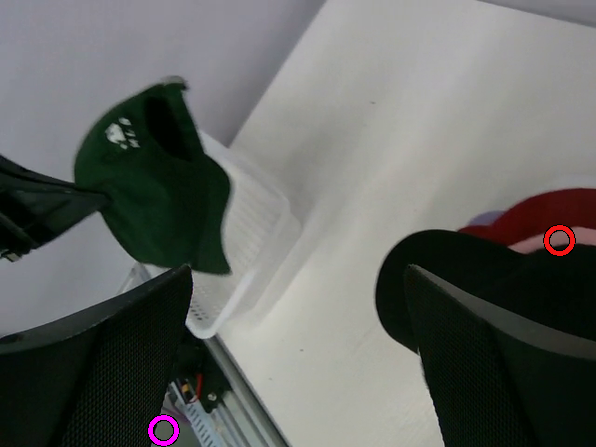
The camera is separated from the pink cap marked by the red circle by 22.6 cm.
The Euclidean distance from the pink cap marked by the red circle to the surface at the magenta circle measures 76.9 cm.
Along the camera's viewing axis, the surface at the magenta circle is 71.8 cm out.
